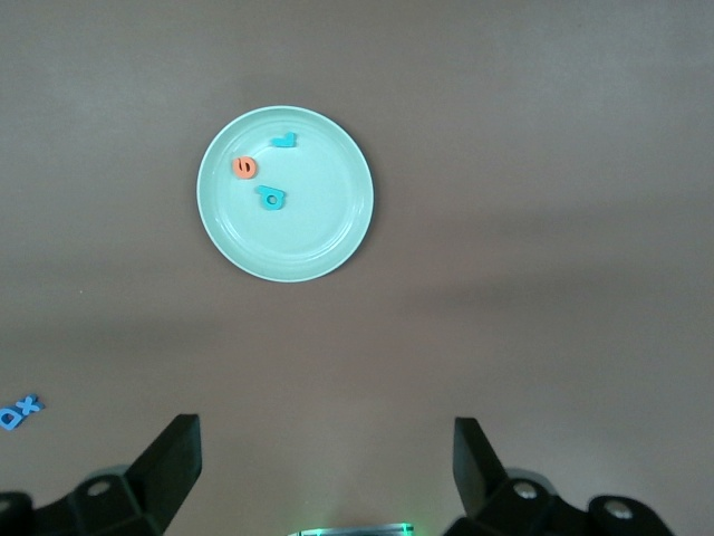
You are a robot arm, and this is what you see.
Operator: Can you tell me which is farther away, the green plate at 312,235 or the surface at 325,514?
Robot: surface at 325,514
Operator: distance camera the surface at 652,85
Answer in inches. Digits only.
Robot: 19.4
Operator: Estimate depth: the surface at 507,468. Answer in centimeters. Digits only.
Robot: 63.9
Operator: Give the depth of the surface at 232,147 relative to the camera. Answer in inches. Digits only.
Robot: 19.2
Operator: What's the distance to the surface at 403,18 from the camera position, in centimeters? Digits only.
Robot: 46.4
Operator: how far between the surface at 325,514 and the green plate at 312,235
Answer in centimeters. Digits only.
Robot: 43.4
